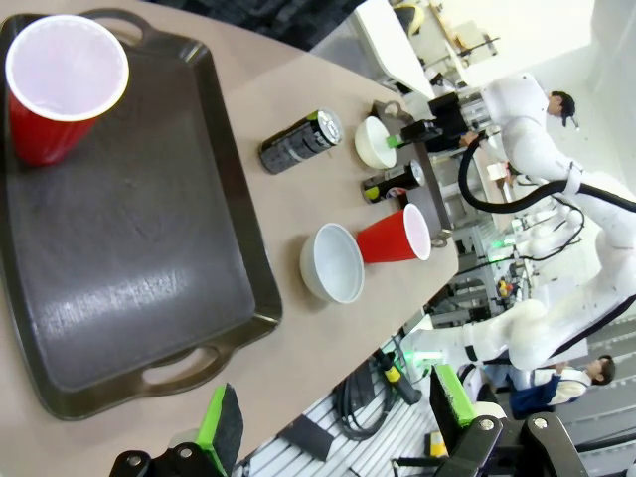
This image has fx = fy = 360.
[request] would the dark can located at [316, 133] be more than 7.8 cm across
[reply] nope
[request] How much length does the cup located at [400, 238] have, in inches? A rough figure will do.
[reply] 5 in
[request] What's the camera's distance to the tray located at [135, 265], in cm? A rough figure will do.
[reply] 32 cm
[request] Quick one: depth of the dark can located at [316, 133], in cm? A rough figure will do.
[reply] 42 cm
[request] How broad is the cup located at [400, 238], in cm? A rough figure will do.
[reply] 7 cm
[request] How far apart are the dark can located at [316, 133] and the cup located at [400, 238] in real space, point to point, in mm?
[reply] 220 mm
